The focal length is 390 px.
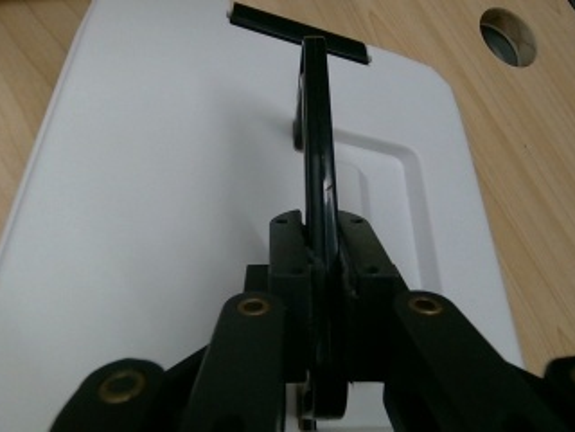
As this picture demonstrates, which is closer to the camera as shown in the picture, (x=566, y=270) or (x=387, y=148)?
(x=387, y=148)

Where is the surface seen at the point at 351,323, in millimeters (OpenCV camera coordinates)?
(12, 21, 77)

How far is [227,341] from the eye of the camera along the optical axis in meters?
0.063

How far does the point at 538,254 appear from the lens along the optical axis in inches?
9.07

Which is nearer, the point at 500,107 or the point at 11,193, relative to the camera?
the point at 11,193

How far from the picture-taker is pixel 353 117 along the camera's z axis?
0.185 meters

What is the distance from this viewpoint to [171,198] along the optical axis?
15.9cm

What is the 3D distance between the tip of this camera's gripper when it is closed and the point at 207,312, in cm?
5.7

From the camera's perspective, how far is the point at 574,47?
29.6 centimetres

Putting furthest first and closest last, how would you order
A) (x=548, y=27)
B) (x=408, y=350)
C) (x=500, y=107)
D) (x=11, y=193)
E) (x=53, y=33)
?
(x=548, y=27), (x=500, y=107), (x=53, y=33), (x=11, y=193), (x=408, y=350)

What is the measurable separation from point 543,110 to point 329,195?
249 mm

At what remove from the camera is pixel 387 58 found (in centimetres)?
20.2

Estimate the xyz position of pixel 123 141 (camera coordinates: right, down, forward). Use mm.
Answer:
(-67, -31, 158)

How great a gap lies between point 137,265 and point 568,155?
0.911 feet

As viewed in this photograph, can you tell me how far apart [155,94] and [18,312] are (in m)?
0.101

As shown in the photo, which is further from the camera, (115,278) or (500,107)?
(500,107)

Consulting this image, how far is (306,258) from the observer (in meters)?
0.083

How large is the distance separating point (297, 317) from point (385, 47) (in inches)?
8.44

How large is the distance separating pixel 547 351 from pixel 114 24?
274 mm

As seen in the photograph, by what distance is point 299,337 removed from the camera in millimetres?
77

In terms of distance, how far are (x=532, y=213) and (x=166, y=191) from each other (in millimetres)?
214

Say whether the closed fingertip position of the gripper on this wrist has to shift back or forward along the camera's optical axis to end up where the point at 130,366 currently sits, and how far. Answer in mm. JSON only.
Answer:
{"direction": "back", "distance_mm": 53}

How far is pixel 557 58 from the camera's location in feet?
0.940

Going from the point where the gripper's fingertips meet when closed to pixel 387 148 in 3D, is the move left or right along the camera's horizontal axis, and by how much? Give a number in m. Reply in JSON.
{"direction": "right", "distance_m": 0.040}

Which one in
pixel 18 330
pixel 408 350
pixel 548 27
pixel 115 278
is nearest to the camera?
pixel 408 350

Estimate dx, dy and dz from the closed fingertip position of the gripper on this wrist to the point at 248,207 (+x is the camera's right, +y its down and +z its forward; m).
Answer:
(-0.024, -0.010, 0.057)

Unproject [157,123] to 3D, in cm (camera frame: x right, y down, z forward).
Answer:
(-5.6, -4.0, 16.6)
